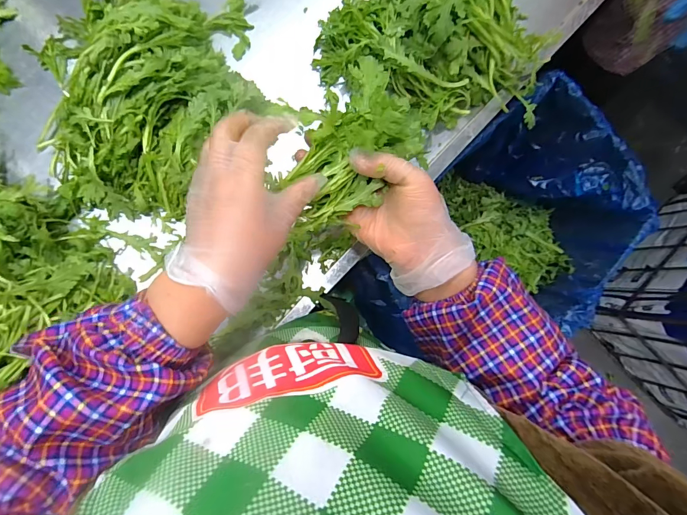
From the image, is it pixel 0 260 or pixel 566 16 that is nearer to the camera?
pixel 0 260

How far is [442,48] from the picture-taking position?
442mm

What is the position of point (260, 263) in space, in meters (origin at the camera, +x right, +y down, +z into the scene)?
(-0.062, 0.004, 0.274)

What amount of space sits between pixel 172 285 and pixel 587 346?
1635 mm

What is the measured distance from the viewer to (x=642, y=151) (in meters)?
1.608

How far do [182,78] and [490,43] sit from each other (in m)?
0.367

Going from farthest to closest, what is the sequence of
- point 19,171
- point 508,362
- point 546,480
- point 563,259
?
1. point 563,259
2. point 19,171
3. point 508,362
4. point 546,480

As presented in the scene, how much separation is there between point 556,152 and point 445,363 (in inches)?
20.34

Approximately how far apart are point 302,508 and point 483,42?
499mm

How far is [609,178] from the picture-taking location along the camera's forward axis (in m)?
0.625

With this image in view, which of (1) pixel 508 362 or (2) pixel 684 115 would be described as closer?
(1) pixel 508 362

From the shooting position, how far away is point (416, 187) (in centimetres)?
30.0

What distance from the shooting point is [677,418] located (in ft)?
4.674

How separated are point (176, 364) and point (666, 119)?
1.945 m

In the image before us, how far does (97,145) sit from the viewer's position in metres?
0.401

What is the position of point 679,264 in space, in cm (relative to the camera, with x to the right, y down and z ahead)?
(99.0, 1.6, 116.7)

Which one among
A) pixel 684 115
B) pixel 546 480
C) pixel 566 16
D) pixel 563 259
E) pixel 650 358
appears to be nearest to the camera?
pixel 546 480

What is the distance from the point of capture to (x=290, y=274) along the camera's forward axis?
1.508 ft

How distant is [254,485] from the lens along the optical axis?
184mm

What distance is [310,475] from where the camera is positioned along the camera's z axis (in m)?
0.188

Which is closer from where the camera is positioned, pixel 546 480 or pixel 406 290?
pixel 546 480

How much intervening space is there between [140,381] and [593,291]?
24.37 inches

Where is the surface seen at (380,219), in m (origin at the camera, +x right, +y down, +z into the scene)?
(0.031, -0.034, 0.327)
